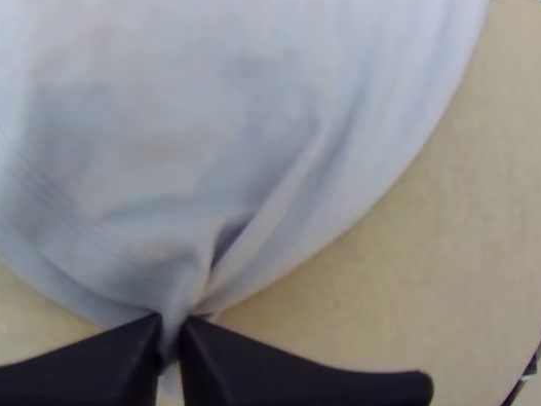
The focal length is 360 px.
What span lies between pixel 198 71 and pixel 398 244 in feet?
0.341

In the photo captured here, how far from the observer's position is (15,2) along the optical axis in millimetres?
90

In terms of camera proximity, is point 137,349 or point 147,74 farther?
point 147,74

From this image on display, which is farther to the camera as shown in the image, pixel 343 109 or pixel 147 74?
pixel 343 109

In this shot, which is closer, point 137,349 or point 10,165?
point 137,349

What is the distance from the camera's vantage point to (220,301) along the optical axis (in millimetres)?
114

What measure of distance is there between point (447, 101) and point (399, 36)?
0.038m

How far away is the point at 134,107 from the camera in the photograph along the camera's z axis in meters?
0.106

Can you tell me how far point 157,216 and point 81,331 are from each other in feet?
0.156

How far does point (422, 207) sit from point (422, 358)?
7.3cm

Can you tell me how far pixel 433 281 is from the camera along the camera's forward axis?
0.153 m

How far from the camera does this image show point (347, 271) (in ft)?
0.443

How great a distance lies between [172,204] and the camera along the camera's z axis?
110 millimetres

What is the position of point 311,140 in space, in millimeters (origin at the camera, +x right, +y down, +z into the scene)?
(15, -22, 126)

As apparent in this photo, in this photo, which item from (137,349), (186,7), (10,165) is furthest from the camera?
(186,7)

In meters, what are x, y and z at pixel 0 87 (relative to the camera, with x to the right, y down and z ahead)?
(-0.087, -0.042, 0.089)

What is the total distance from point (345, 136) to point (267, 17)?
0.174 feet

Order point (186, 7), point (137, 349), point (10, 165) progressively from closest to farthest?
1. point (137, 349)
2. point (10, 165)
3. point (186, 7)

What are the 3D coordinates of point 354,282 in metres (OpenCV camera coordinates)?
(0.035, 0.030, 0.136)

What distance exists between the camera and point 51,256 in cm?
9.6

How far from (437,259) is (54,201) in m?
0.161

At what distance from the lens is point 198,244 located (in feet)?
0.355

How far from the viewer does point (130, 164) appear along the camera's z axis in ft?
0.345
